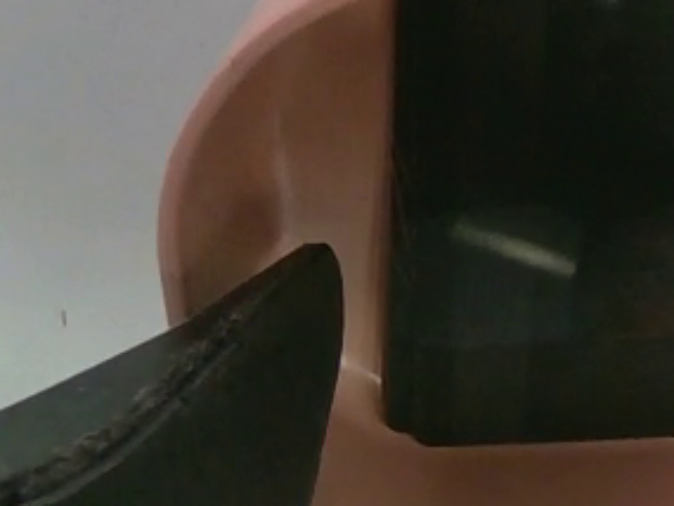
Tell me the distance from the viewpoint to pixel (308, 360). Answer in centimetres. 13.9 centimetres
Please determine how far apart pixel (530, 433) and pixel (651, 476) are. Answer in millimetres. 22 millimetres
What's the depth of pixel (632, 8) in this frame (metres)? 0.137 metres
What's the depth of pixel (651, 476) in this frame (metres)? 0.169 metres
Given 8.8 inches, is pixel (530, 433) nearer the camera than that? Yep
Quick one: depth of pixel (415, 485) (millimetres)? 169 millimetres
